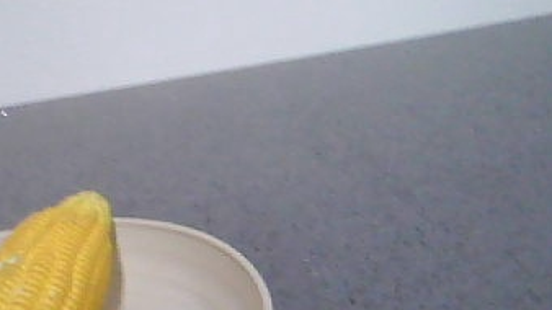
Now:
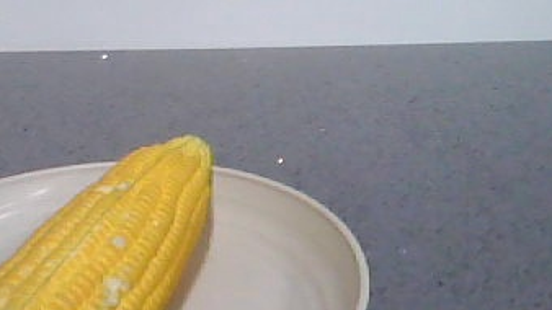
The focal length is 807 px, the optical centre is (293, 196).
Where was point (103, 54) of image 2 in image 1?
[3, 111]
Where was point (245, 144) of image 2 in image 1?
[153, 185]
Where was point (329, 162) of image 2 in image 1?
[236, 192]
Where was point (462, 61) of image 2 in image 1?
[362, 66]
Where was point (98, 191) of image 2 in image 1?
out of view
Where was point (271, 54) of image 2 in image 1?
[175, 86]
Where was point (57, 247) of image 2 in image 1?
out of view
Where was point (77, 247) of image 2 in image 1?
out of view
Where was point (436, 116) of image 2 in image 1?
[339, 128]
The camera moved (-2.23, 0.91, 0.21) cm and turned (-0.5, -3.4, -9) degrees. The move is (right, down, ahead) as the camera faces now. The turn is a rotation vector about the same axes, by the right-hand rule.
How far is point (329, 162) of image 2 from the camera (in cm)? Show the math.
Same point in image 1: (236, 192)
Lens distortion: small
Corrected for the turn = (236, 192) rotated by (0.5, 3.4, 9) degrees = (286, 180)
Shift in x = 286 - 329 = -43 px
Pixels from centre = 286 - 293 = -7 px
Depth = (focal length · move right - pixels from centre · move ahead) / shift = (807 · (-2.23) - (-7) · 0.21) / (-43) = (-1799.61 - (-1.47)) / (-43) = -1798.14 / (-43) = 41.8 cm
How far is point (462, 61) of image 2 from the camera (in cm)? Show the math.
Same point in image 1: (362, 66)
Lens distortion: small
Corrected for the turn = (362, 66) rotated by (0.5, 3.4, 9) degrees = (431, 74)
Shift in x = 431 - 462 = -31 px
Pixels from centre = 431 - 293 = 138 px
Depth = (focal length · move right - pixels from centre · move ahead) / shift = (807 · (-2.23) - 138 · 0.21) / (-31) = (-1799.61 - 28.98) / (-31) = -1828.59 / (-31) = 59.0 cm
